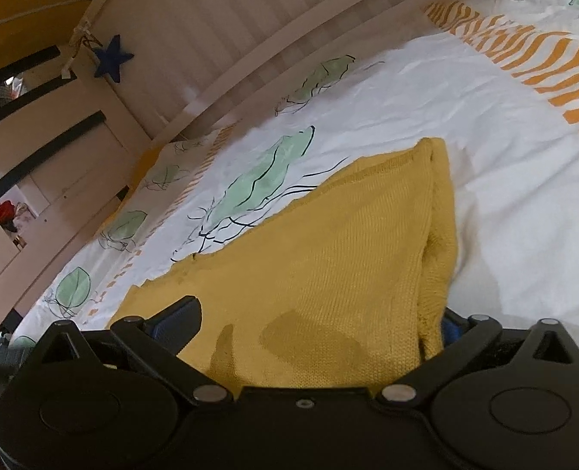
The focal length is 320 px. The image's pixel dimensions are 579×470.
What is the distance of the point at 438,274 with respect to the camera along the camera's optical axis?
4.61 inches

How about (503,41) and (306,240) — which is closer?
(306,240)

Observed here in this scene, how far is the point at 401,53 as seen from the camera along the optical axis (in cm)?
58.3

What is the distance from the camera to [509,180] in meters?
0.135

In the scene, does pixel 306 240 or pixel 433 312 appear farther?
pixel 306 240

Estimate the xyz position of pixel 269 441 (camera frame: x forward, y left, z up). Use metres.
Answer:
(0.047, 0.004, -0.036)

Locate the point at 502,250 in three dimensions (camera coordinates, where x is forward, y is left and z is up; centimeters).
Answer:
(11.2, -8.8, -0.7)

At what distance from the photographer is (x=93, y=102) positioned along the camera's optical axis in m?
1.299

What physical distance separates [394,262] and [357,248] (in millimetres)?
30

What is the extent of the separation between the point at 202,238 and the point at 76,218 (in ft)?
3.385

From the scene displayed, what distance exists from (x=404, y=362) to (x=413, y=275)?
0.132 ft

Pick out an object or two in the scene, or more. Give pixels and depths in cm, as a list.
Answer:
- garment (337,262): 16.2 cm
- slatted wooden bed rail (260,21): 104.5 cm
- blue star (113,59): 125.6 cm

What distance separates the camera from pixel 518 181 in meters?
0.130

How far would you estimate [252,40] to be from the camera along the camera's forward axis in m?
1.102

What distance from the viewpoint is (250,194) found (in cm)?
47.8

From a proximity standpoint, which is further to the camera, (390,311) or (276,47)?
(276,47)

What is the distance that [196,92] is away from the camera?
4.314 ft

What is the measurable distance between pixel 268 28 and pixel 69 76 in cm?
104.5
